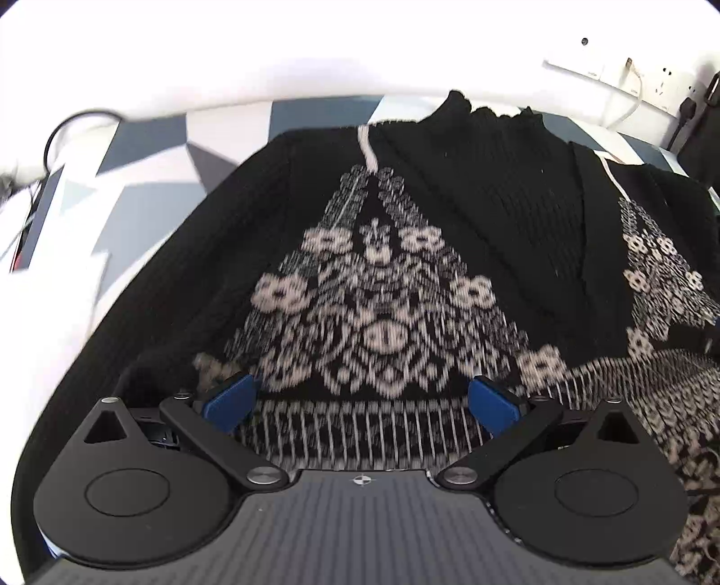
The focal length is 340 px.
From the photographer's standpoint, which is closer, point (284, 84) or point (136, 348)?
point (136, 348)

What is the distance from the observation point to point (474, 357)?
0.159 metres

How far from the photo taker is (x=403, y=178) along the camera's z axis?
215 millimetres

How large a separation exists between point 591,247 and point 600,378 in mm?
98

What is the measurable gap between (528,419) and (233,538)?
78mm

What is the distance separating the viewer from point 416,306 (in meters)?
0.173

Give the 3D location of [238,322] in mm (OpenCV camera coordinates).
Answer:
(-61, 12, 161)

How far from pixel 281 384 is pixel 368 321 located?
0.173ft

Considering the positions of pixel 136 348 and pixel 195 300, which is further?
pixel 195 300

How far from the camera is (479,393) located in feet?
0.409

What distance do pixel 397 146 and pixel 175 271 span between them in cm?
17.2

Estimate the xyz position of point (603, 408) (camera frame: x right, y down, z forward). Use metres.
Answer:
(0.070, 0.032, 0.075)

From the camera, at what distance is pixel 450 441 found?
0.138 metres

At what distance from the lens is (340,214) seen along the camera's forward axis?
0.661ft

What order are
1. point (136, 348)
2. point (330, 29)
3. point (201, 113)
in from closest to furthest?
1. point (136, 348)
2. point (330, 29)
3. point (201, 113)

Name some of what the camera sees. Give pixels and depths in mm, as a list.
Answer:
- black knitted sweater [473,216]: 203 mm

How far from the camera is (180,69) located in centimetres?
24.6

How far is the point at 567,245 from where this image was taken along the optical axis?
19.7 cm
